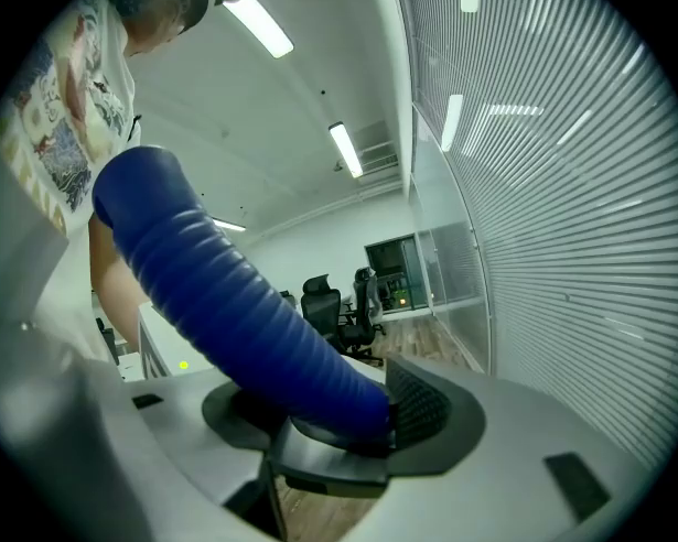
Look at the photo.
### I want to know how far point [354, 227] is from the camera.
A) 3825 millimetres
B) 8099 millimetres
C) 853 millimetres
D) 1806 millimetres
A

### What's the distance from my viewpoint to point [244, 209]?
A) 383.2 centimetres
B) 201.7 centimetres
A

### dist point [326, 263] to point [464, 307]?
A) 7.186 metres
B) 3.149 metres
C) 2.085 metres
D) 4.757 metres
B

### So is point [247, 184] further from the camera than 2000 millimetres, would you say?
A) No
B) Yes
B

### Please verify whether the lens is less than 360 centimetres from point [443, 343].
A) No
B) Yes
B

